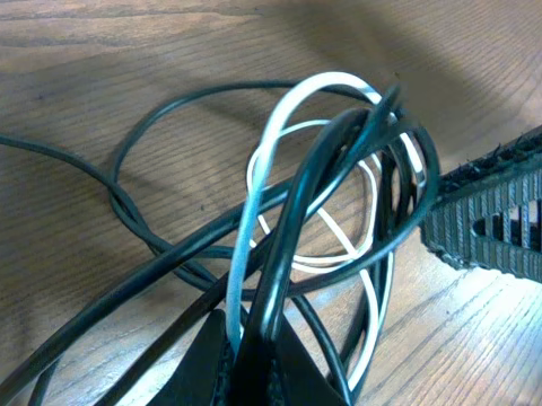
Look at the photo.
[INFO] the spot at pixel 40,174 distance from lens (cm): 18.0
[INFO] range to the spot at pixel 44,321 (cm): 16.4
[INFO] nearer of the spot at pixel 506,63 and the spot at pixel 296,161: spot at pixel 296,161
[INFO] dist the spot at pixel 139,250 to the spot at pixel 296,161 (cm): 11.8
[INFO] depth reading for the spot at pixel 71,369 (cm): 16.4
